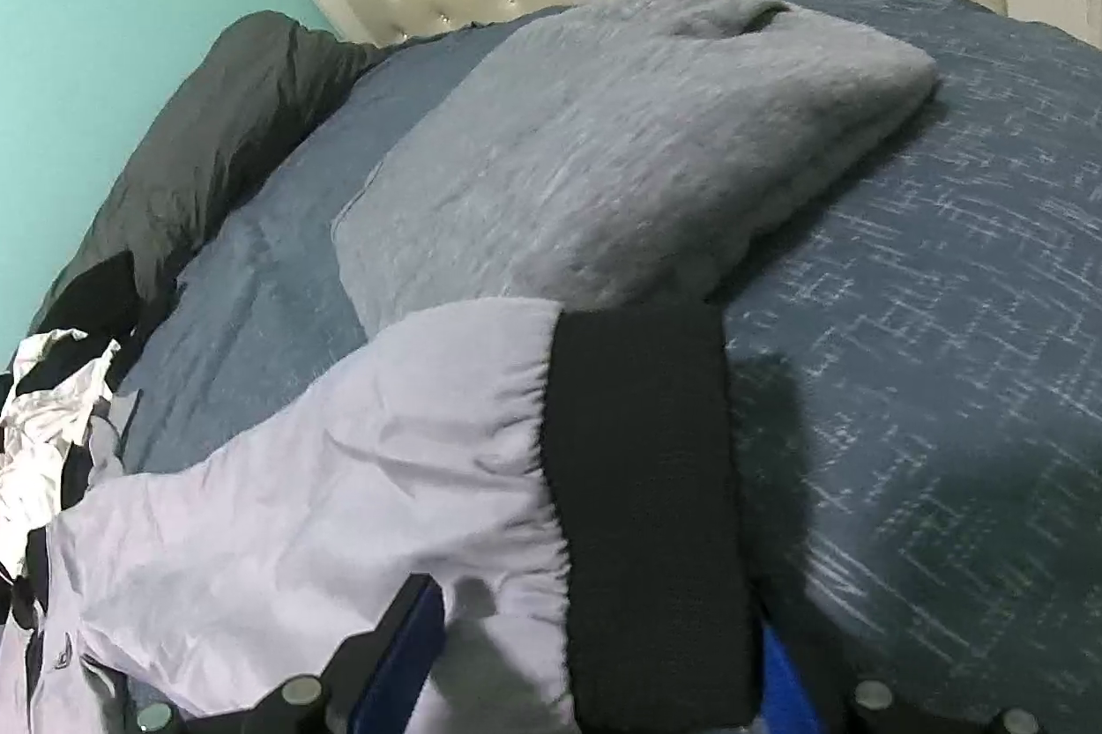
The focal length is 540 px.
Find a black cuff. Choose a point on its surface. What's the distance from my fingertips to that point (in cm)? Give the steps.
Where the fingertips would meet: at (592, 592), depth ≈ 12.9 cm
Black cuff: at (634, 448), depth ≈ 10.5 cm
Forward = object depth − fingertip depth = 10.5 − 12.9 = -2.4 cm
Right of the fingertips ≈ 0.8 cm
Down from the fingertips ≈ -3.6 cm
Distance = √(forward² + right² + down²) = √((-2.4)² + 0.8² + (-3.6)²) = 4.4 cm
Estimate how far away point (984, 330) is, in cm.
10.9
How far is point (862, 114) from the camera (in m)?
0.130
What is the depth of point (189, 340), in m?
0.489
